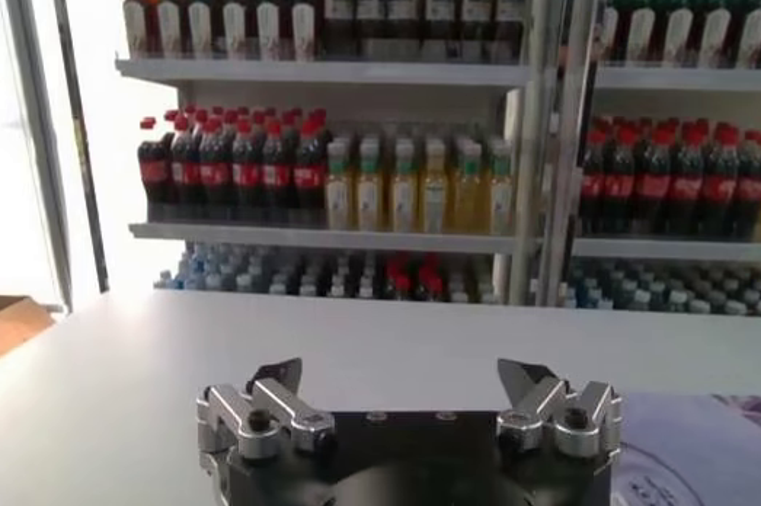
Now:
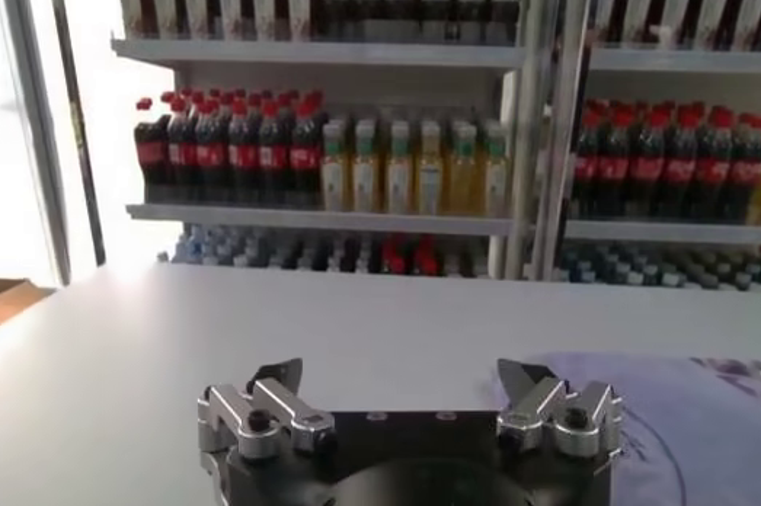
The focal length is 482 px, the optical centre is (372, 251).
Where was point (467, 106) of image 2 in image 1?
[471, 124]
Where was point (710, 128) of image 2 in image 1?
[716, 145]
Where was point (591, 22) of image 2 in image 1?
[596, 40]
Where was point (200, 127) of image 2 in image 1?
[204, 145]
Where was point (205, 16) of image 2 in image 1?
[209, 36]
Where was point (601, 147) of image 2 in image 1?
[607, 165]
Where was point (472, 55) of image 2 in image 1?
[475, 74]
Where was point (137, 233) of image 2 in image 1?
[140, 250]
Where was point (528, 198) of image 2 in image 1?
[534, 215]
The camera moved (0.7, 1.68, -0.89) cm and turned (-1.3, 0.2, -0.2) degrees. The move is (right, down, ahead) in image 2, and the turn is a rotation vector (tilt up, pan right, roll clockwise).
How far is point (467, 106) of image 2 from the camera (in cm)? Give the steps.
Match in image 1: (471, 124)
Lens distortion: small
Without the rotation = (471, 124) rotated by (1.3, -0.2, 0.2) degrees = (470, 113)
Shift in y = 113 − 106 = 7 px, too small to triangulate
Depth by eye ≈ 134.0 cm
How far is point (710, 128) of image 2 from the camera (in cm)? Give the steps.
Match in image 1: (716, 145)
Lens distortion: small
Without the rotation = (716, 145) rotated by (1.3, -0.2, 0.2) degrees = (716, 135)
Shift in y = 135 − 128 = 7 px, too small to triangulate
Depth by eye ≈ 102.3 cm
